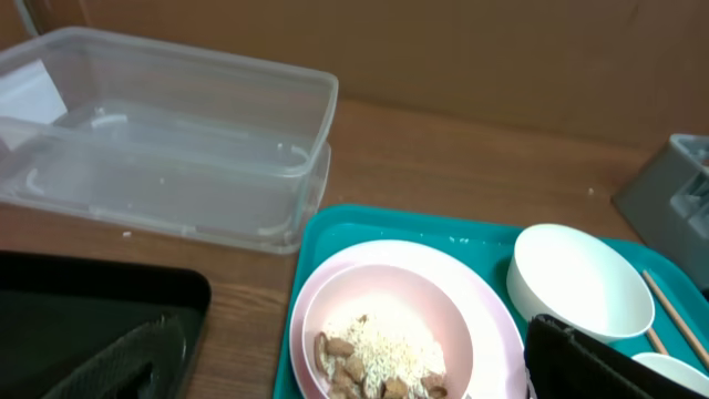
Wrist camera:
Question: From the camera, how far is the surface at <377, 34> in centimeters?
Answer: 52.7

Question: Depth estimate for the surface at <493, 235>, please. Use centimeters.
Answer: 39.8

Question: Looking at this photo, what's the depth of the surface at <616, 62> in centimeters?
Answer: 52.4

Question: Say which is more distant from the camera: the surface at <430, 287> or the surface at <458, 116>.
Answer: surface at <458, 116>

Question: Need depth of the surface at <626, 307> from the camera. Use centimeters.
Answer: 31.7

Question: Camera-to-surface at <48, 232> range in centimeters?
Answer: 32.8

Question: Can you measure the surface at <48, 232> to the surface at <493, 235> in centimeters?
Answer: 44.1

